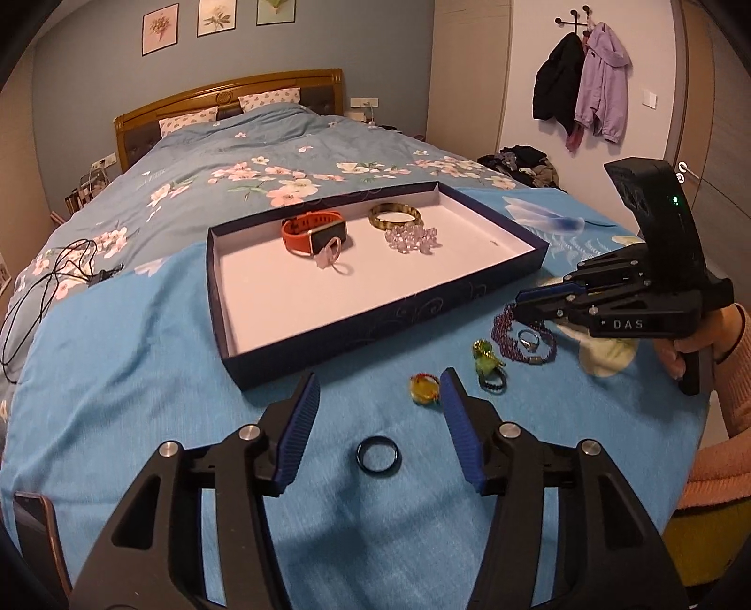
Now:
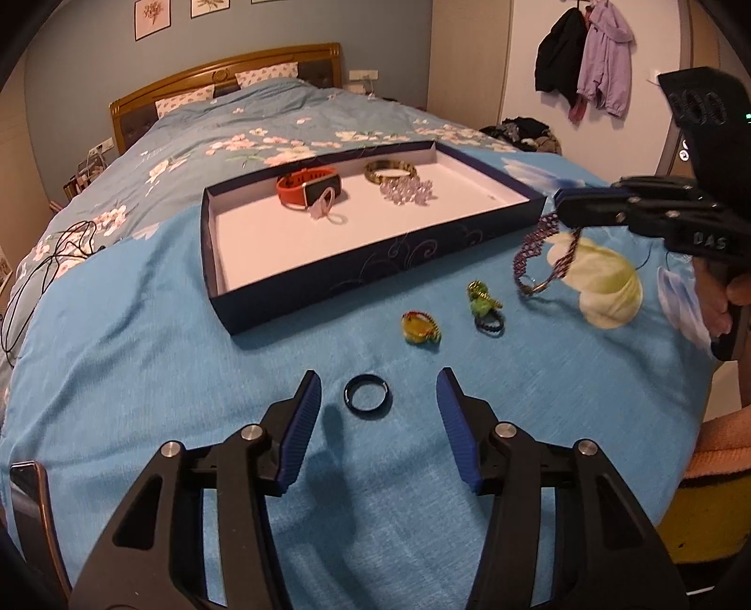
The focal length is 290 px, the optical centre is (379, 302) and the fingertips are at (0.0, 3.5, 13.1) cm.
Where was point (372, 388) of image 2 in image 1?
[382, 448]
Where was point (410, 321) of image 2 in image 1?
[418, 383]
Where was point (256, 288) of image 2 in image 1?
[267, 350]
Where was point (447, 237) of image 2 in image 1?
[452, 291]
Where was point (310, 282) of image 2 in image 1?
[321, 341]
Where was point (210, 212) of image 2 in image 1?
[215, 254]
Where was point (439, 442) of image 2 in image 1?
[445, 497]
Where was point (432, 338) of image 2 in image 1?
[438, 399]
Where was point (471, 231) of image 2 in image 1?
[475, 285]
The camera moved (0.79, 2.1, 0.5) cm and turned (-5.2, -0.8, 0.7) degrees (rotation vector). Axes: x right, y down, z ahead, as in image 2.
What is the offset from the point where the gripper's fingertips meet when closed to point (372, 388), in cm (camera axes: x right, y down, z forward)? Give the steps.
In image 1: (382, 448)
Lens distortion: too large to triangulate
Depth by eye ~ 13.9 cm
Right of the camera ~ -0.3 cm
Down from the camera ~ 4.3 cm
Offset = (right, down, depth) - fingertips = (-0.3, 4.3, 13.9) - (0.0, 3.5, 13.1) = (-0.3, 0.8, 0.8) cm
Between the fingers? maybe
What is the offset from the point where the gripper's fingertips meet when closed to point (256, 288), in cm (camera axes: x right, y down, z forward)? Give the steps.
In image 1: (267, 350)
Lens distortion: too large to triangulate
Depth by eye ~ 14.6 cm
Right of the camera ~ -6.6 cm
Down from the camera ~ -0.8 cm
Offset = (right, down, depth) - fingertips = (-6.6, -0.8, 14.6) - (0.0, 3.5, 13.1) = (-6.6, -4.3, 1.5) cm
Between the fingers? no
